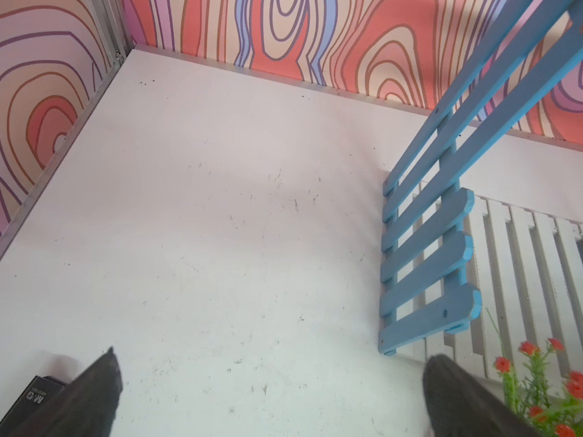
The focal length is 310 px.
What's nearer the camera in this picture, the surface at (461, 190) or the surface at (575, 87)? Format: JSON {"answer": "surface at (461, 190)"}
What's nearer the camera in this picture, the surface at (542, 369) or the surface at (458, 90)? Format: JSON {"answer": "surface at (542, 369)"}
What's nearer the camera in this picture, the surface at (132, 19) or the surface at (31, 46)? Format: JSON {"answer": "surface at (31, 46)"}
